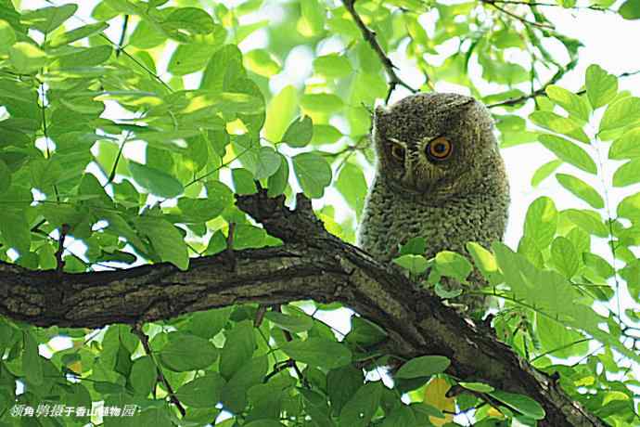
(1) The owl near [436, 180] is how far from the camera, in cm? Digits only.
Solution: 122.1
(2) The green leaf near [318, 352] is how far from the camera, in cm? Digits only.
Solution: 96.6
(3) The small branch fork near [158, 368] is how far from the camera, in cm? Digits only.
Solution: 97.8
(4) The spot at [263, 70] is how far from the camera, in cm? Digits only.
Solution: 136.6
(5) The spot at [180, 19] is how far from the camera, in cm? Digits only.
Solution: 98.5
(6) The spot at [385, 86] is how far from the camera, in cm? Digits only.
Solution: 136.2
